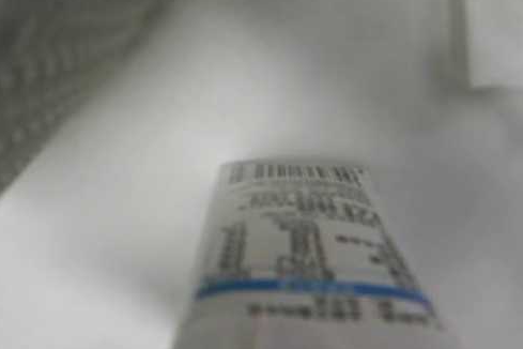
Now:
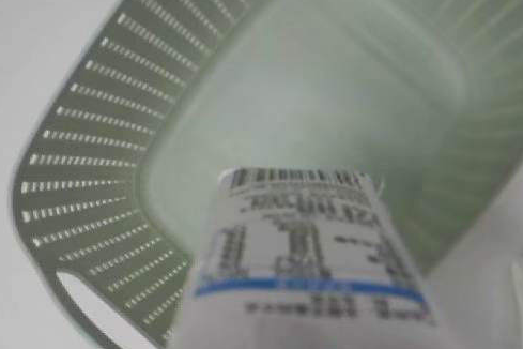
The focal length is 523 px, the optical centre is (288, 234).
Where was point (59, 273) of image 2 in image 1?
out of view
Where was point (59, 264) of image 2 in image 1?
out of view
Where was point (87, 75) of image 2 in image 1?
out of view
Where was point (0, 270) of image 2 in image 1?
out of view
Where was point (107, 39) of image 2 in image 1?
out of view
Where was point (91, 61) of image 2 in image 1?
out of view
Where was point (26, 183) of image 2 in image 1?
out of view
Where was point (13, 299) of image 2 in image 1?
out of view
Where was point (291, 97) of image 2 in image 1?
out of view
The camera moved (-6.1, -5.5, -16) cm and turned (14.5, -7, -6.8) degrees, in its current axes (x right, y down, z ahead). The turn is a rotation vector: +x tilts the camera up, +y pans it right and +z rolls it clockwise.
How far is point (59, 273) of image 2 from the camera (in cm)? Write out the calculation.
Match in image 1: out of view, so can't triangulate
Estimated depth ≈ 22.4 cm
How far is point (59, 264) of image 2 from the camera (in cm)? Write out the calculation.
Match in image 1: out of view, so can't triangulate
Estimated depth ≈ 22.5 cm
